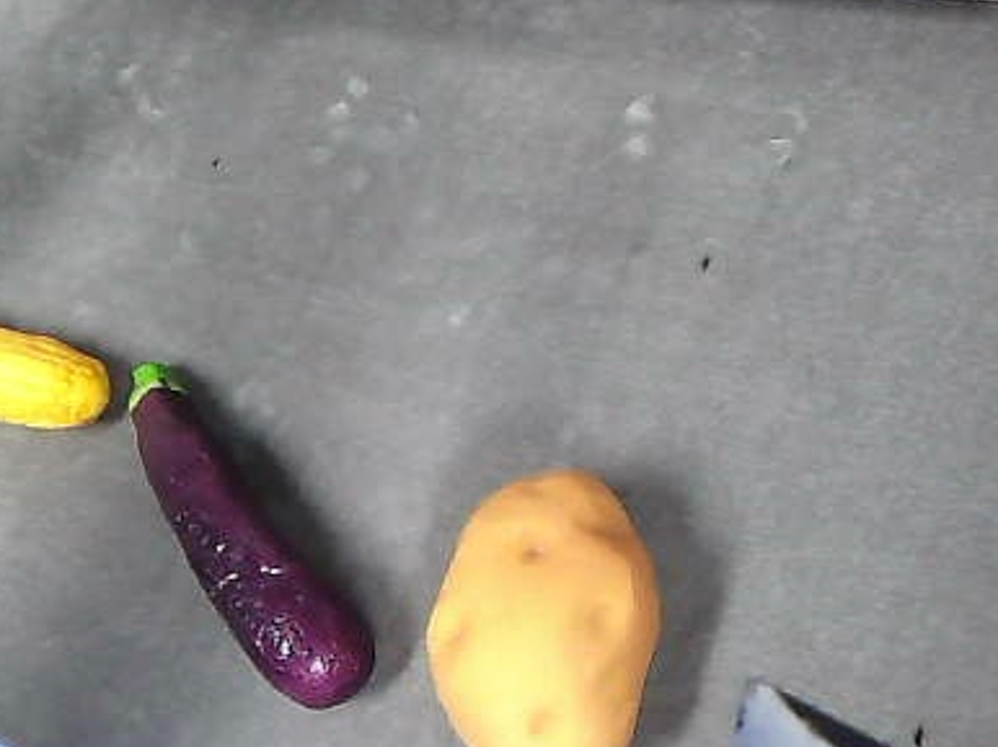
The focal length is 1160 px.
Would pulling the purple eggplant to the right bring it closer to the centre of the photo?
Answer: Yes
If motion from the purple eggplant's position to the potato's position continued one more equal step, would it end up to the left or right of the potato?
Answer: Right
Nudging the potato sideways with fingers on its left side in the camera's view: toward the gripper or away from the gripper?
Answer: Away from the gripper
